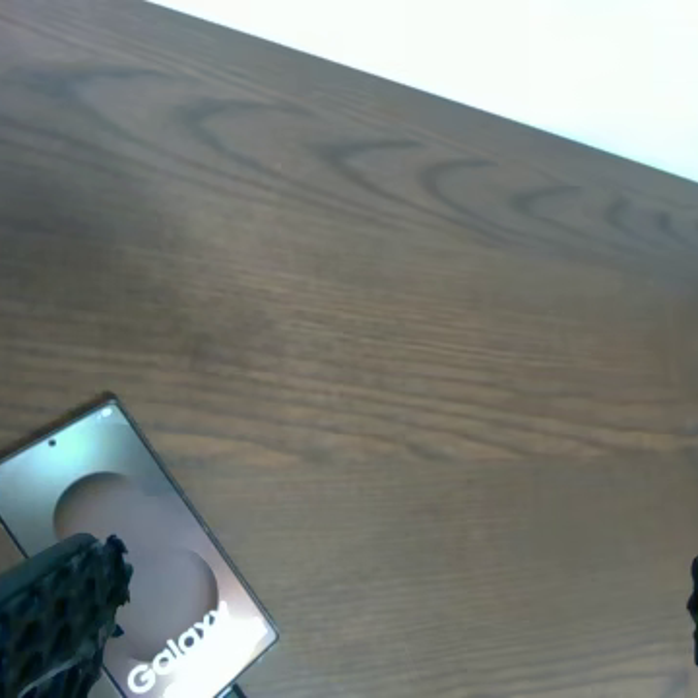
**Question:** How far left or right should I steer the arm to line up with the phone? Answer in cm. Positive means right.
**Answer:** -17

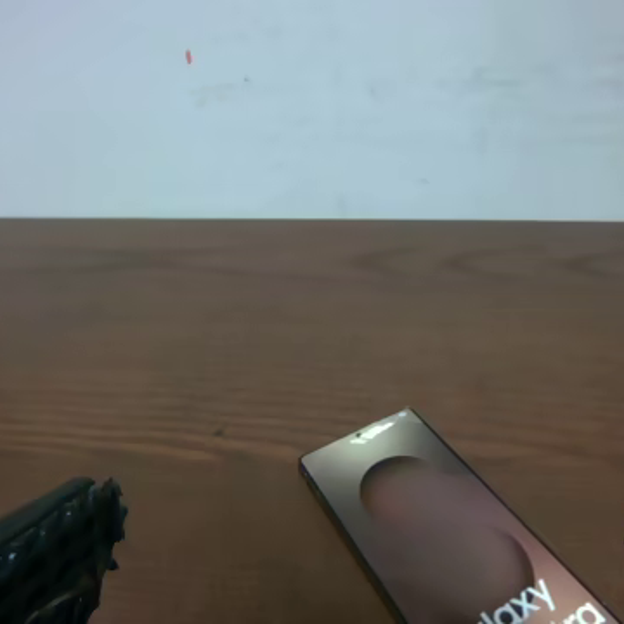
**Question:** How far left or right should I steer the arm to line up with the phone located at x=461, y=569? Answer in cm. Count right as positive.
**Answer:** 4

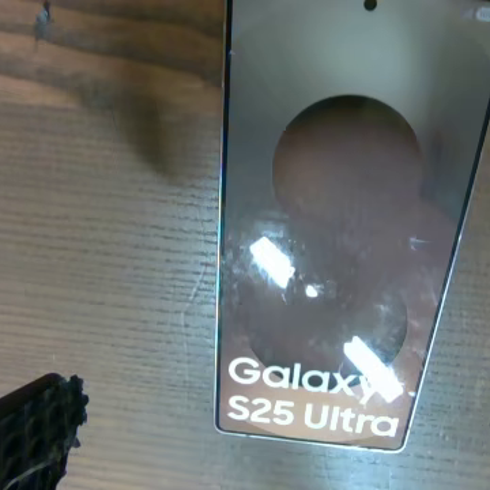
**Question:** How far left or right should I steer the arm to line up with the phone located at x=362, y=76? Answer in cm. Positive means right.
**Answer:** 2

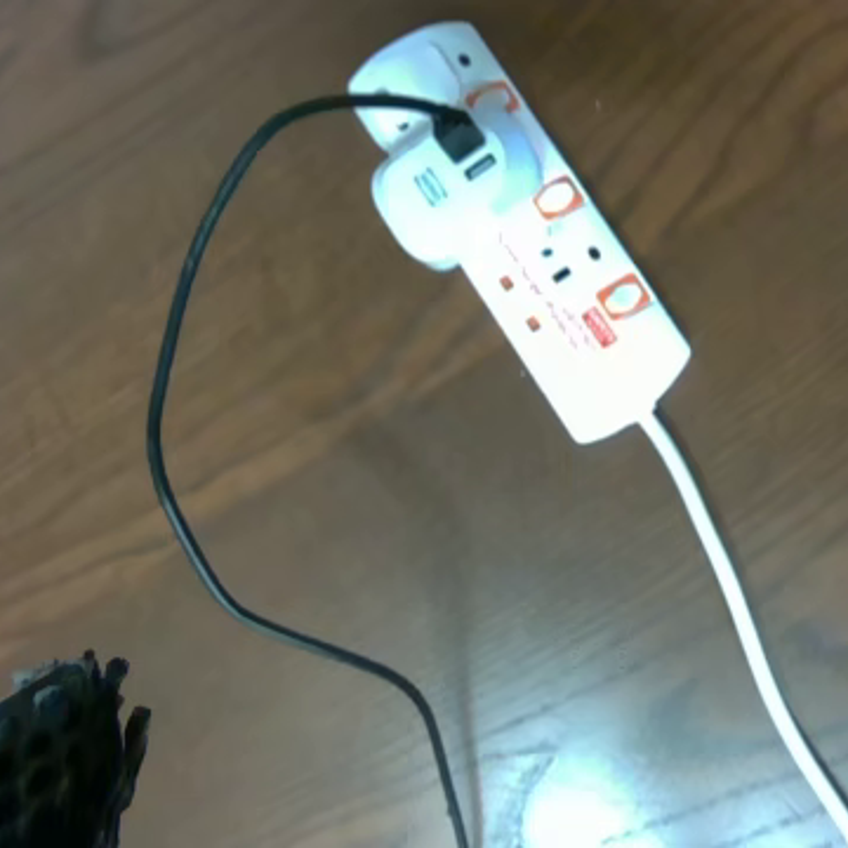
**Question:** How far left or right should I steer the arm to line up with the socket strip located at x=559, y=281? Answer in cm. Use signs: + is right.
**Answer:** 4

